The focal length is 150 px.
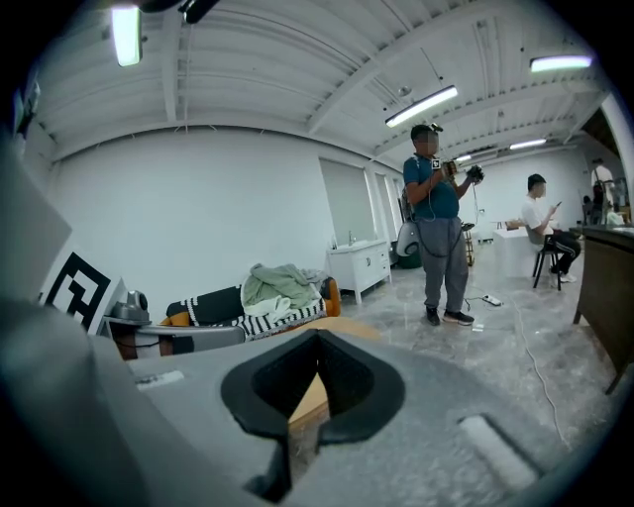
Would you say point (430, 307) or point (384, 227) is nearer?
point (430, 307)

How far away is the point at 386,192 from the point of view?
366.4cm

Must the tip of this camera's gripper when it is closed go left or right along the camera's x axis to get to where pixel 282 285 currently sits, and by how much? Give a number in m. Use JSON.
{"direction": "left", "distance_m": 0.335}

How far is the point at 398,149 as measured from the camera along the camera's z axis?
9.436 feet

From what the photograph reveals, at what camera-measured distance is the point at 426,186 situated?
0.793m

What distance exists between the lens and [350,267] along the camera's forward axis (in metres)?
1.930

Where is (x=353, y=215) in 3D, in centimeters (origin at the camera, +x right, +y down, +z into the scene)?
(67.3, -78.7, 282.2)

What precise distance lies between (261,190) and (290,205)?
1.405 feet

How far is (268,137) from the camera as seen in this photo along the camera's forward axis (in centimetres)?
177.2

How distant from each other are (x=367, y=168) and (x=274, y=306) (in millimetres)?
3536

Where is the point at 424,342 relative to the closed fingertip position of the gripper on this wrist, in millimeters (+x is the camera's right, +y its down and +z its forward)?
(830, 620, 821)

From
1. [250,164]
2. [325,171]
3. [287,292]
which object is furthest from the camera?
[325,171]

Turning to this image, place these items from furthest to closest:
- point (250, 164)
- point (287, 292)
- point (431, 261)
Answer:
point (250, 164)
point (287, 292)
point (431, 261)

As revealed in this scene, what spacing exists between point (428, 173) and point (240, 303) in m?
1.961

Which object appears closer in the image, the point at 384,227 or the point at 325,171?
the point at 325,171

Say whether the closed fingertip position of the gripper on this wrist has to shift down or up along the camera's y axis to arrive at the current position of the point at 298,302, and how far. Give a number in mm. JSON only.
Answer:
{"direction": "down", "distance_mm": 358}

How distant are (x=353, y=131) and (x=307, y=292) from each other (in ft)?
9.294

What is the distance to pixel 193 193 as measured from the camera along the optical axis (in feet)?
4.169

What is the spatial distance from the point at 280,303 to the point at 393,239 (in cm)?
343.6

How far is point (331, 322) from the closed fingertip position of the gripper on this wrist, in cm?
79.1

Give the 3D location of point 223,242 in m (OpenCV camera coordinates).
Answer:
(-1.021, -0.147, 1.448)

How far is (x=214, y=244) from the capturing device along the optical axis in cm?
139.5

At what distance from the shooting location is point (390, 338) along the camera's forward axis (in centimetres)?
111.2

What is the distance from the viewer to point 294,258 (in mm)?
1918

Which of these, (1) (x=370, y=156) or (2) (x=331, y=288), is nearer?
(2) (x=331, y=288)

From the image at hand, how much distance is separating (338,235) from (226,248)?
171.7 centimetres

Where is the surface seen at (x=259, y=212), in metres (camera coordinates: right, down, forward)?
(-0.710, -0.518, 1.682)
